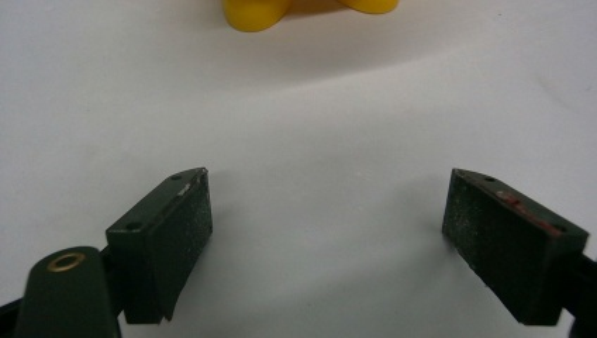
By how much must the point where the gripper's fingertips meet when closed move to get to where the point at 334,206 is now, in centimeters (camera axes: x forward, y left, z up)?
(-0.7, -0.3, -0.5)

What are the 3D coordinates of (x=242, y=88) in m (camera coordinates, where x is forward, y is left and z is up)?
(0.128, 0.023, 0.034)

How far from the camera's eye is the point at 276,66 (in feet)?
0.44

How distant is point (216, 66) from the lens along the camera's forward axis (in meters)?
0.13

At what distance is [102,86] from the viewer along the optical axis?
128 millimetres

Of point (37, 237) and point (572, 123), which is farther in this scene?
point (572, 123)

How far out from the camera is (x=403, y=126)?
0.397 feet

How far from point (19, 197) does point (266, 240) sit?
3.48 inches

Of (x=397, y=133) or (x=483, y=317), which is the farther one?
(x=397, y=133)

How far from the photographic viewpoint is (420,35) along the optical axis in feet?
0.47

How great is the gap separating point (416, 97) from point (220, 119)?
8.1 centimetres

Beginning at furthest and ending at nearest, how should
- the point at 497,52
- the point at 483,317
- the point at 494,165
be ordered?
the point at 497,52 > the point at 494,165 > the point at 483,317

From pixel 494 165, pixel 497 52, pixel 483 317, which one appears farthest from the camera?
pixel 497 52

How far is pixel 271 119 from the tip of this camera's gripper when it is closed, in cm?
3.5

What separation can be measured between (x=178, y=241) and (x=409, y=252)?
71 mm

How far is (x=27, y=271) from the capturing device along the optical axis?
3.69 inches

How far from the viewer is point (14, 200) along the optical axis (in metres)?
0.11

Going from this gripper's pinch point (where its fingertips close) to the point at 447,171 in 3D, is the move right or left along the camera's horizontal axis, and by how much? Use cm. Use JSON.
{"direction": "right", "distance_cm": 4.5}

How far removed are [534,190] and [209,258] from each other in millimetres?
117

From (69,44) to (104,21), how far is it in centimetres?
1.9

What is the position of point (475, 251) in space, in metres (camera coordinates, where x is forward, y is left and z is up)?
(0.078, -0.045, -0.021)

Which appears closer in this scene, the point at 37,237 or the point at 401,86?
the point at 37,237

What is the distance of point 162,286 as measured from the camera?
66 millimetres

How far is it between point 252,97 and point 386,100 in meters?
0.06

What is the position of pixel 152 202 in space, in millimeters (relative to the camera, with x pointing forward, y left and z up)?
(72, 34, -8)

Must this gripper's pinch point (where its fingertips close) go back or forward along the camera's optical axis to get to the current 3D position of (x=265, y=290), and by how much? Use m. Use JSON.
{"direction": "back", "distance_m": 0.020}

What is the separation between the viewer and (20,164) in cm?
11.2
